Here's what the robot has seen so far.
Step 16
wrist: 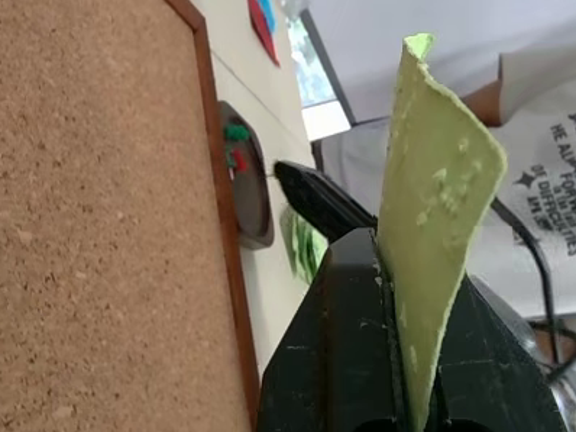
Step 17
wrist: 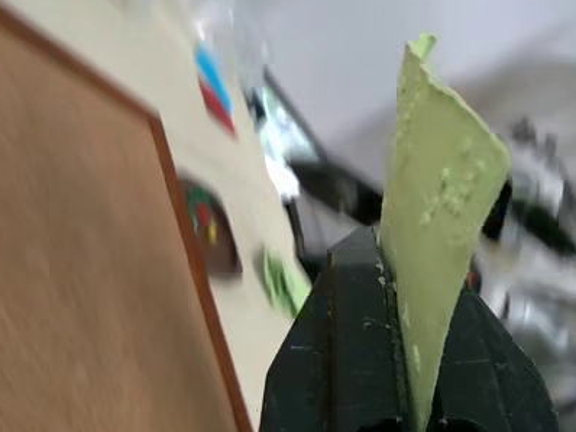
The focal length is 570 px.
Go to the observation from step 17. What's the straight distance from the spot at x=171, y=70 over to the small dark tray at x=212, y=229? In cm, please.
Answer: 19.1 cm
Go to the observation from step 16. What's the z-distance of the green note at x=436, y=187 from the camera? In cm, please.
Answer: 6.5 cm
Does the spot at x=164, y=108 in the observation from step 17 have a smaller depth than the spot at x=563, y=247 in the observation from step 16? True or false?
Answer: true
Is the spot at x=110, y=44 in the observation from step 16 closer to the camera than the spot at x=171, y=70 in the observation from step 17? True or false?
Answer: true
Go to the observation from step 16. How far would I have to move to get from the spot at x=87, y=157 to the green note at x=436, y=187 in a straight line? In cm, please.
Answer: 16.1 cm
